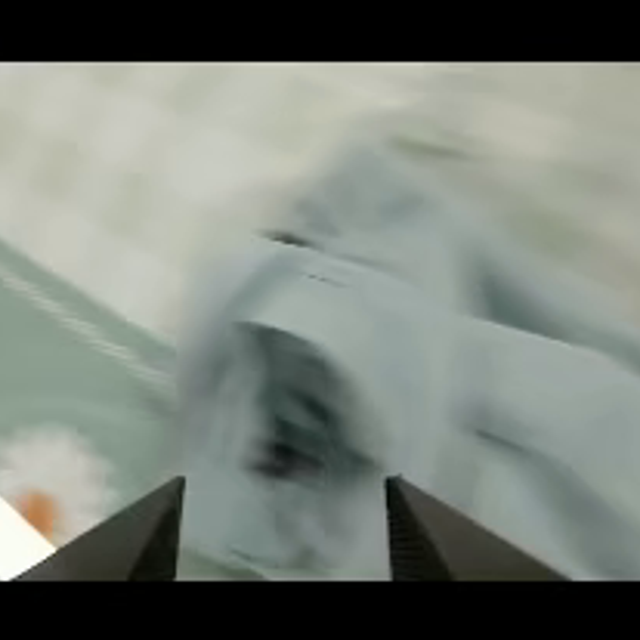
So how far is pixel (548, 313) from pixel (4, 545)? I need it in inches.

14.3 inches.

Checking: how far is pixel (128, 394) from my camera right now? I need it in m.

0.413 meters.

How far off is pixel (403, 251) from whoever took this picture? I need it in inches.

13.3 inches.

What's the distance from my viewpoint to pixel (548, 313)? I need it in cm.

30.2 centimeters.

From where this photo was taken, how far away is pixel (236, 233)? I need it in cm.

38.8 centimeters.

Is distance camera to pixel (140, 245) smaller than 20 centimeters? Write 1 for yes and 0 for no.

0

